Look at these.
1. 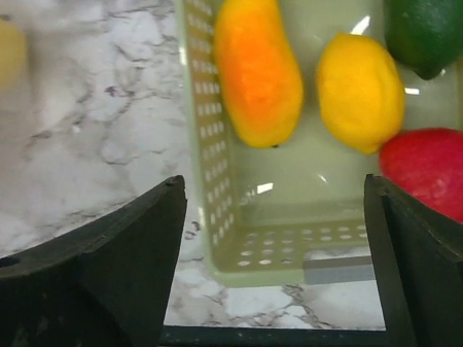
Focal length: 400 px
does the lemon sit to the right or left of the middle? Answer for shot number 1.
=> Right
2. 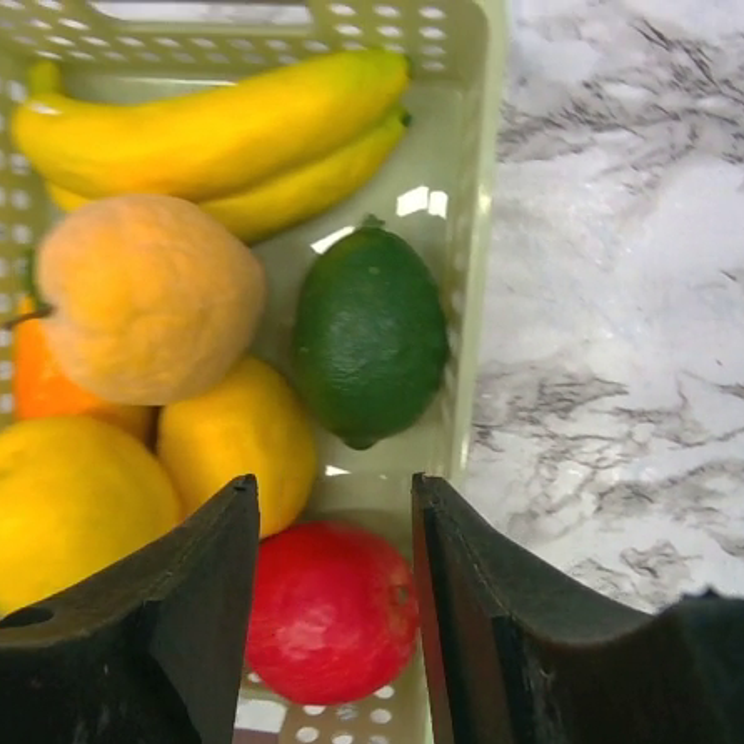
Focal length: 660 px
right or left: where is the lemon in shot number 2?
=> Left
